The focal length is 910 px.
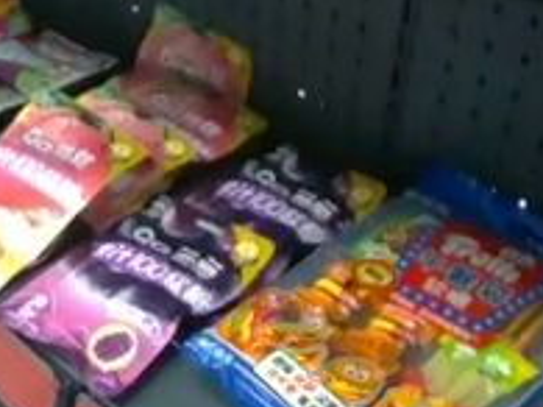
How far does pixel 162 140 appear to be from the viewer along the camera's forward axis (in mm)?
683

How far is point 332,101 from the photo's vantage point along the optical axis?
70.8cm

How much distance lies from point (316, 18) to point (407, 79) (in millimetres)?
84

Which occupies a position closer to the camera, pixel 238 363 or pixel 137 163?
pixel 238 363

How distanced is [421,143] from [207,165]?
0.15m

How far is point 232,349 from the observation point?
0.51 meters

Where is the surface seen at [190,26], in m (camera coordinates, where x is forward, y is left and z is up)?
(0.776, 0.067, 0.142)

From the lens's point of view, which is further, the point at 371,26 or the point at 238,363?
the point at 371,26

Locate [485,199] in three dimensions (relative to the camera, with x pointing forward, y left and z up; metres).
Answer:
(0.613, -0.135, 0.000)

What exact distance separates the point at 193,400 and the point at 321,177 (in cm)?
21.4

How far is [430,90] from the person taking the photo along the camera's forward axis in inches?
25.35

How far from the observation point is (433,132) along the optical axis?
65.8cm

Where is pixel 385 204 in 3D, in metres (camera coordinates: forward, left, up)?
(0.618, -0.073, -0.003)

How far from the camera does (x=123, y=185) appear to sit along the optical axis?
64.0cm

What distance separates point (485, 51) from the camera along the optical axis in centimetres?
60.3

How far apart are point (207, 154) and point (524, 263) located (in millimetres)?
243

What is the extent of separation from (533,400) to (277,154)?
280mm

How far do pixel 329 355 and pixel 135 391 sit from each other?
4.51 inches

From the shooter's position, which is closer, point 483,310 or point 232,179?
point 483,310

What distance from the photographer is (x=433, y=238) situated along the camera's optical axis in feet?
1.91

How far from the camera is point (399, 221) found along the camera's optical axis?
0.60m
